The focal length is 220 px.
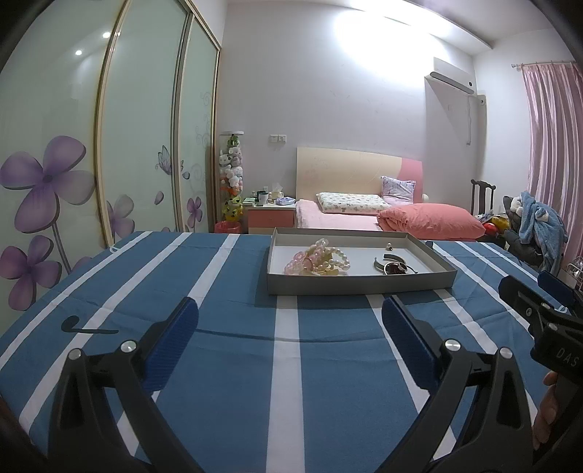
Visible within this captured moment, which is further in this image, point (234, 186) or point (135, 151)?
point (234, 186)

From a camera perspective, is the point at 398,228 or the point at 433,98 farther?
the point at 433,98

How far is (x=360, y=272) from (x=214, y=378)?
0.296 meters

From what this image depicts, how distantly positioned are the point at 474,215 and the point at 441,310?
108.75 inches

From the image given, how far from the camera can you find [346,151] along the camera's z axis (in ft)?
7.145

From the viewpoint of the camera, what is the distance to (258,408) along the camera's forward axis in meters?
0.147

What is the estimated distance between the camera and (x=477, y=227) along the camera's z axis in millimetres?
1132

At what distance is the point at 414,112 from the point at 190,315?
2.907 m

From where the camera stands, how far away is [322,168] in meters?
2.222

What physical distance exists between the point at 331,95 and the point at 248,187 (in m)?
1.363

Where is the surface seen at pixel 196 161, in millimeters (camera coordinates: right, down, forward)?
(-834, -668, 1776)

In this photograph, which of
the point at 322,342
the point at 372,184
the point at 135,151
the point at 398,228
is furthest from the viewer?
the point at 372,184

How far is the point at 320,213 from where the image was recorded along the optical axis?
1.921 meters

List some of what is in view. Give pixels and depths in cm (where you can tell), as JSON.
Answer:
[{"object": "shallow grey tray", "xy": [357, 286], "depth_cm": 30.9}, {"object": "dark watch", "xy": [394, 266], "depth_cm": 37.1}, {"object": "striped cloth", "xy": [219, 349], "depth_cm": 20.9}, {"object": "small ring", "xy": [389, 246]}]

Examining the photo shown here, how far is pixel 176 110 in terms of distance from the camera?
4.098 feet

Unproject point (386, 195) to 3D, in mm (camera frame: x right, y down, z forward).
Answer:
(1017, -440, 2204)

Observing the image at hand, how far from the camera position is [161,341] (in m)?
0.067

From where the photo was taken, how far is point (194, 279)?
34.1cm
